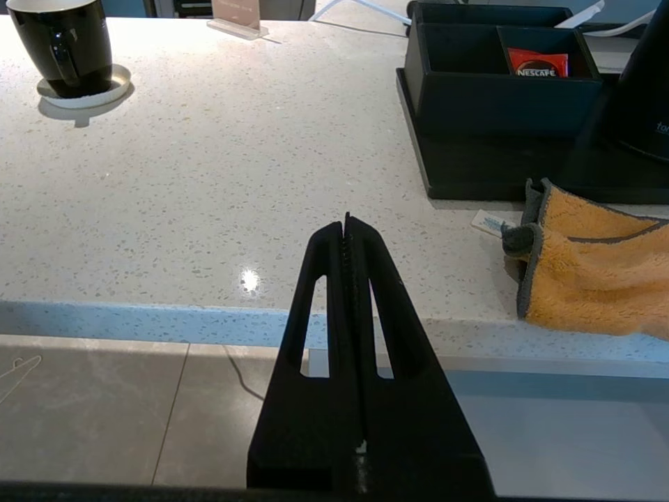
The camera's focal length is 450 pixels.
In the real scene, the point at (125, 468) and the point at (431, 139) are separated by 1.04 metres, point to point.
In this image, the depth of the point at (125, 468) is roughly 1.03 metres.
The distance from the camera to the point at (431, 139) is 0.44 metres.
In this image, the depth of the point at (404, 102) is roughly 0.47 metres.
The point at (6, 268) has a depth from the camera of 0.30 metres.
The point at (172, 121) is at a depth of 0.45 metres.
